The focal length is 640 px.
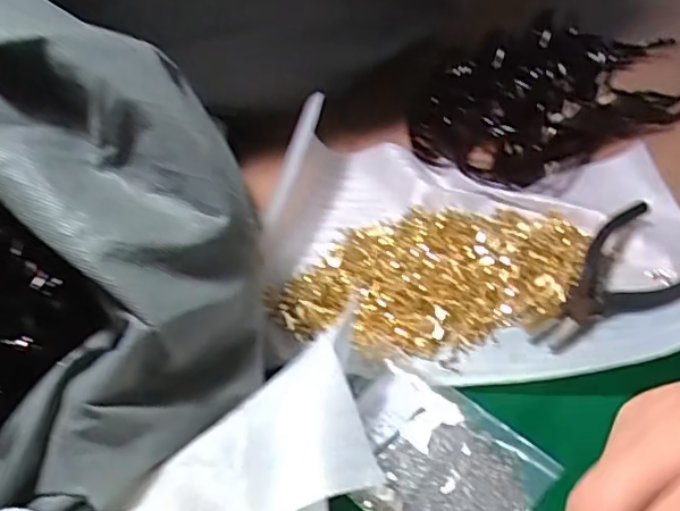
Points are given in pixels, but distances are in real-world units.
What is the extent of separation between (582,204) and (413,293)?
176mm

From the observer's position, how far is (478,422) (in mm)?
377

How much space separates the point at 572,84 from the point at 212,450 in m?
0.483

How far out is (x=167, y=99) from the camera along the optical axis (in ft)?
1.150

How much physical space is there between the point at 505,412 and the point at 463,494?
0.060m

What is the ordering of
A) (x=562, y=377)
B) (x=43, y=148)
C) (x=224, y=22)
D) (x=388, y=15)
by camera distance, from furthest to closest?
(x=388, y=15)
(x=224, y=22)
(x=562, y=377)
(x=43, y=148)

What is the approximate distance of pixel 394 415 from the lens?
38.0 centimetres

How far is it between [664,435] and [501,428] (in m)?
0.193

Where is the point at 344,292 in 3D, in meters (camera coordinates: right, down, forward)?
(0.003, 0.027, 0.463)

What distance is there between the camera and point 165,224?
33.1cm

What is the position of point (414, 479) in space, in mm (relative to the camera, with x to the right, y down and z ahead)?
(42, 124, 354)

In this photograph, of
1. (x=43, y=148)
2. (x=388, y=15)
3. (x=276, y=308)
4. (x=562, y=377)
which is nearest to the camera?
(x=43, y=148)

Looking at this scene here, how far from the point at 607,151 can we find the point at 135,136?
430 mm

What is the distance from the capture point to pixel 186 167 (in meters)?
0.337

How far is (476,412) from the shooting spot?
1.253ft

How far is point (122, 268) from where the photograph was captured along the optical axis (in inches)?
12.39

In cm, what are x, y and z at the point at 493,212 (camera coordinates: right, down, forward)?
(12.6, -3.5, 52.4)

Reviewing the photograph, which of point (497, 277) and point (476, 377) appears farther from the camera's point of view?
point (497, 277)

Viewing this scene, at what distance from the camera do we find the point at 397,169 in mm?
575

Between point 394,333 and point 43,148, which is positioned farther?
point 394,333

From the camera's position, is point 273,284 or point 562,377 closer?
point 562,377

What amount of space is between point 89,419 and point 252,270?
4.43 inches

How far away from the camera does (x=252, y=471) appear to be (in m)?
0.299
